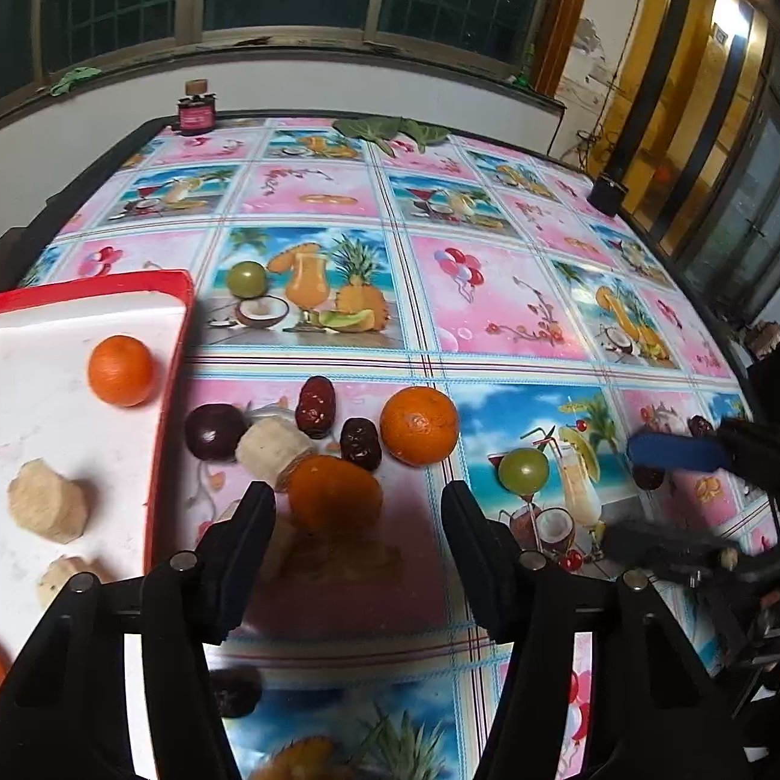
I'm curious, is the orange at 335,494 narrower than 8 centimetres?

yep

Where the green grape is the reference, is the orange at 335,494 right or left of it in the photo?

left

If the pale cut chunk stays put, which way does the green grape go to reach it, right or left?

left

